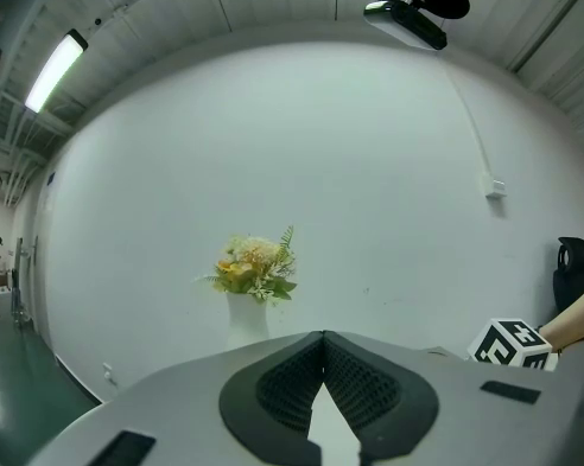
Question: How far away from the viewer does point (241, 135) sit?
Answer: 62.9 cm

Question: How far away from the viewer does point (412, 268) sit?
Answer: 44.5 cm

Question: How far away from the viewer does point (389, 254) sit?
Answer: 46.6 cm

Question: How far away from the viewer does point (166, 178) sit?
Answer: 66.5 cm

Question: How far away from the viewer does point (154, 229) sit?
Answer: 63.2 cm

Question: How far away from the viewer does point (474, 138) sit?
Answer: 47.3 cm

